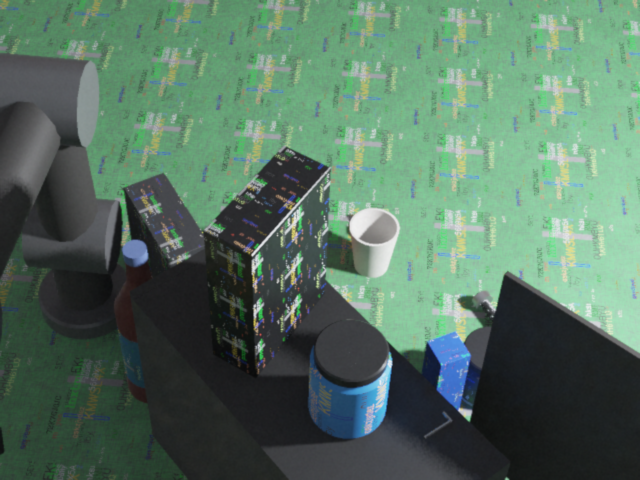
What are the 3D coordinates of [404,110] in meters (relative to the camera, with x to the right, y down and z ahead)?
(0.150, -0.230, 2.082)

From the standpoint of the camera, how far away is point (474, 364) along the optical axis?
1616mm

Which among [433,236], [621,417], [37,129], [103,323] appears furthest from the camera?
[433,236]

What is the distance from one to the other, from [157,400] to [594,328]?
59.8 cm

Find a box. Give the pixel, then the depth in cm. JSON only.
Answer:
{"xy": [267, 259], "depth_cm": 119.8}

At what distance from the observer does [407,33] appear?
7.278ft

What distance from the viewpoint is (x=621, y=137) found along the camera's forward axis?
2.05 m

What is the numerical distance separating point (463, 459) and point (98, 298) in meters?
0.69

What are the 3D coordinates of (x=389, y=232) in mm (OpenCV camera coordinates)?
(108, -12, 1818)

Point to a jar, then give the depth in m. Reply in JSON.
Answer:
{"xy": [349, 379], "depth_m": 1.194}

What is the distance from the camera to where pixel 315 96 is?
2.10 metres

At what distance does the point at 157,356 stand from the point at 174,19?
0.98 meters

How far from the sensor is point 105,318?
172.8 centimetres

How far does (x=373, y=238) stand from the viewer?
184.5cm

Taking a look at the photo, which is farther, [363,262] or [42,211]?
[363,262]

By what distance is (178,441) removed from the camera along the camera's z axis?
1.54m

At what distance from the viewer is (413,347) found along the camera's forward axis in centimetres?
175.1

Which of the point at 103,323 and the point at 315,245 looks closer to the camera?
the point at 315,245

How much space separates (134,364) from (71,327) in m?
0.17
